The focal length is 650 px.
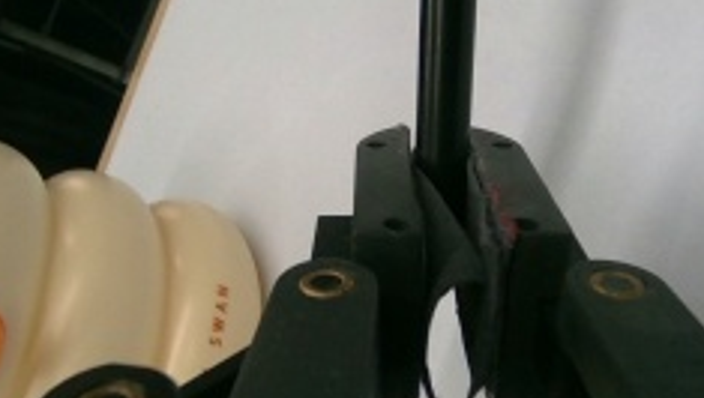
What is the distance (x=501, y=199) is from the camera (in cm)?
8.6

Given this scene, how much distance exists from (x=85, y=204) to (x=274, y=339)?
0.436ft

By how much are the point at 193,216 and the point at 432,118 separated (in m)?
0.125

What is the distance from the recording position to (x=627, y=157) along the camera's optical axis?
0.119 meters

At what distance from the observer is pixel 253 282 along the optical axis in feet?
0.647

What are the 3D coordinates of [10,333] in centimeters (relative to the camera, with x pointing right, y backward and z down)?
(-7.7, -15.0, 3.0)

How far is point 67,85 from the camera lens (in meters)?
1.545

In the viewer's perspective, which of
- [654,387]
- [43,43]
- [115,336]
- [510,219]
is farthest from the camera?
[43,43]

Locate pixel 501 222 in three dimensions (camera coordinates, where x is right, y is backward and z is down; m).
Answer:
(0.019, -0.080, 0.003)

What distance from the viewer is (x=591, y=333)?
0.065m

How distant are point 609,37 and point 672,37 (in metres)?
0.014

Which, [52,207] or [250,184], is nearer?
[52,207]

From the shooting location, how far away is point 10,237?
0.515 ft

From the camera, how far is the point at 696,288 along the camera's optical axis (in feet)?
0.339

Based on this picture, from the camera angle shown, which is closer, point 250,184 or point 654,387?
point 654,387

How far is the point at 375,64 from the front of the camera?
19.5cm

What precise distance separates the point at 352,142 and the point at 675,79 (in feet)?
0.319

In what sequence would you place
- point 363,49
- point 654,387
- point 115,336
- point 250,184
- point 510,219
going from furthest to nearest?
point 250,184, point 363,49, point 115,336, point 510,219, point 654,387

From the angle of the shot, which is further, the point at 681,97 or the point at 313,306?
the point at 681,97

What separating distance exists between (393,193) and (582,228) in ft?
0.172

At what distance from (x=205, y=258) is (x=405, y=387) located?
0.120m

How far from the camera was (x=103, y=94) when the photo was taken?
1.584 m

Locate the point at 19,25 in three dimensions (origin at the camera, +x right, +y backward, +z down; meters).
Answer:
(-0.763, -1.484, -0.400)
